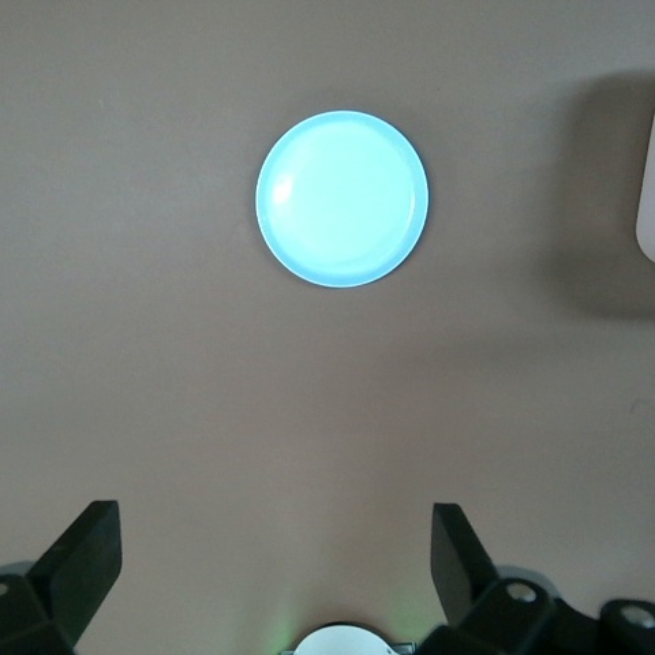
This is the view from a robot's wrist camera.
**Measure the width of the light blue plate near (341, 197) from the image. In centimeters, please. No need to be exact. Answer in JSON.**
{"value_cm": 19}

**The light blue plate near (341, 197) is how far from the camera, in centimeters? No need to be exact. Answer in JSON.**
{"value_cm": 58}

